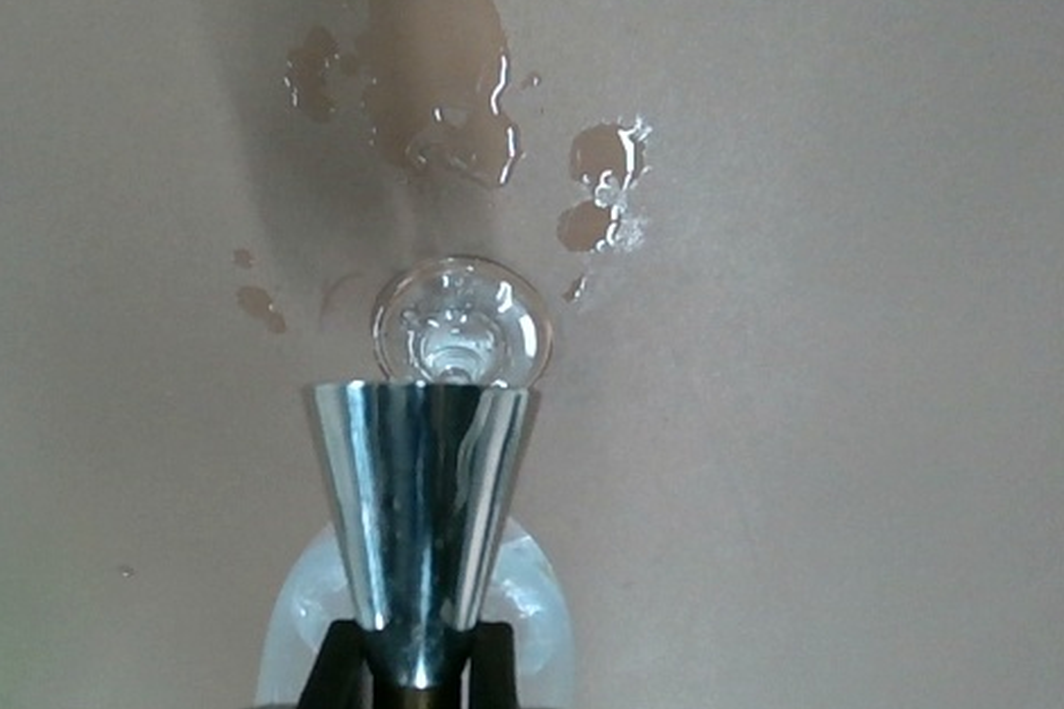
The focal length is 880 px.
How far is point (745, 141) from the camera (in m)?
0.282
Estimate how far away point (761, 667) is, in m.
0.441
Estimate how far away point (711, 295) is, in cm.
31.7
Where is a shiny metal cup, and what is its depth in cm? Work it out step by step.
Position in the image: (417, 456)
Edges: (410, 687), (420, 384)
Span in the image = √((420 − 410)² + (687 − 384)²) = 303 px
True span ≈ 4.7 cm
Depth = focal length × true span ÷ span in the image = 880 × 4.7 ÷ 303 = 13.7 cm
